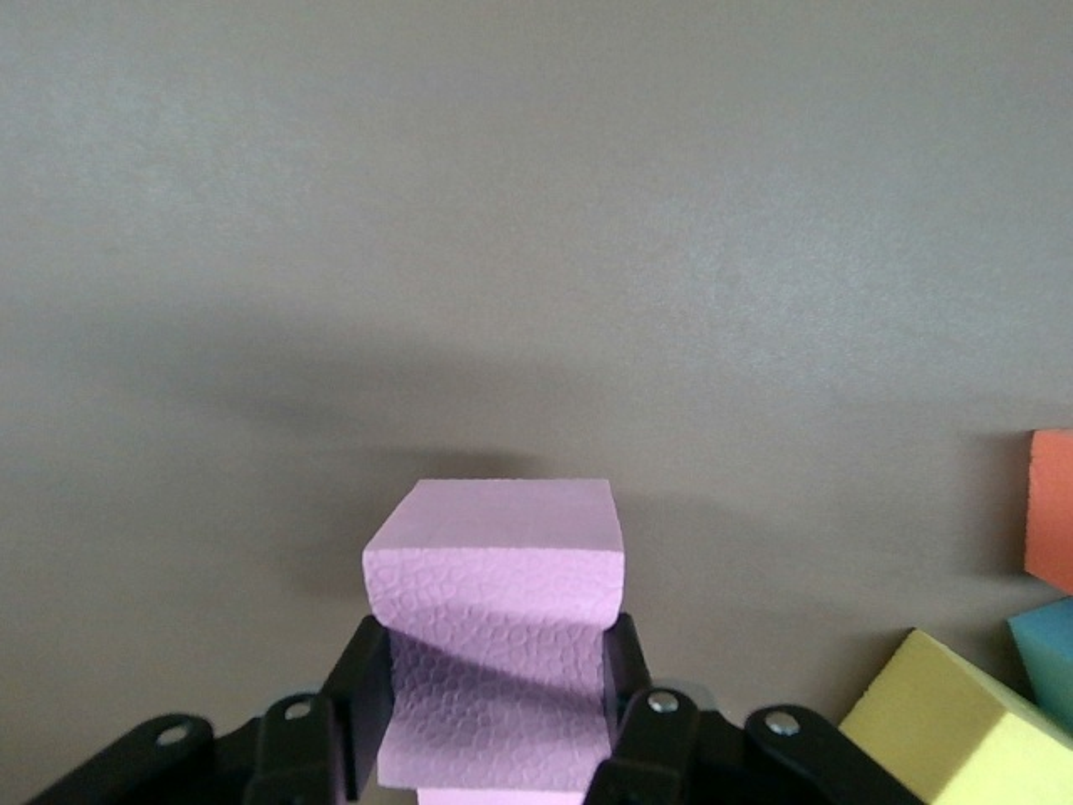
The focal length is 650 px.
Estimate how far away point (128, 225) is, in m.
0.261
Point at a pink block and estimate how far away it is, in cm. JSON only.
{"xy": [493, 577], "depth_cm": 14.4}
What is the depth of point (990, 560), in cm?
26.2
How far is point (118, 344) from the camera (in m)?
0.268
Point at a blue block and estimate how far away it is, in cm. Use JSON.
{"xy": [1041, 629], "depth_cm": 25.3}
